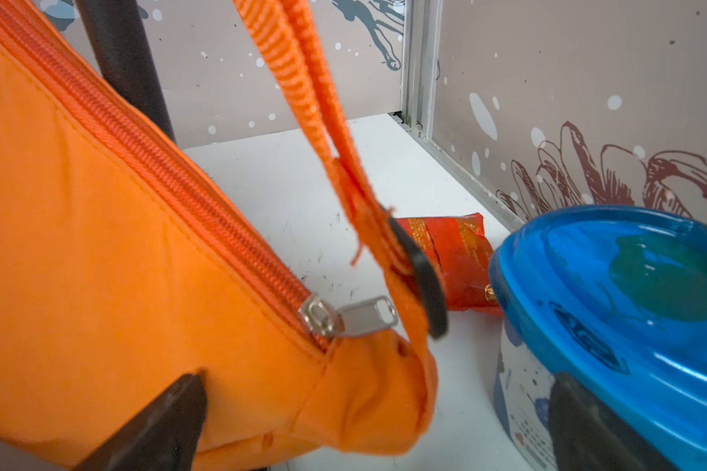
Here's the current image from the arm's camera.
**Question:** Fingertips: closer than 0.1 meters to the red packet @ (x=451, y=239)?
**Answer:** nope

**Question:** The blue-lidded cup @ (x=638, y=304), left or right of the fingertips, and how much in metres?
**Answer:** right 0.107

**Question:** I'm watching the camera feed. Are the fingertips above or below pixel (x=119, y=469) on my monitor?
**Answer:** above

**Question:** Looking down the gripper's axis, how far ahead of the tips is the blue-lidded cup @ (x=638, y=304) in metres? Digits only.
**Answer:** 0.047

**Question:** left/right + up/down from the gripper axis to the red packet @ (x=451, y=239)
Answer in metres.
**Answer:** right 0.058, then down 0.063

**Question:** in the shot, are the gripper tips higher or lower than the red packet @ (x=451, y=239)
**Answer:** lower

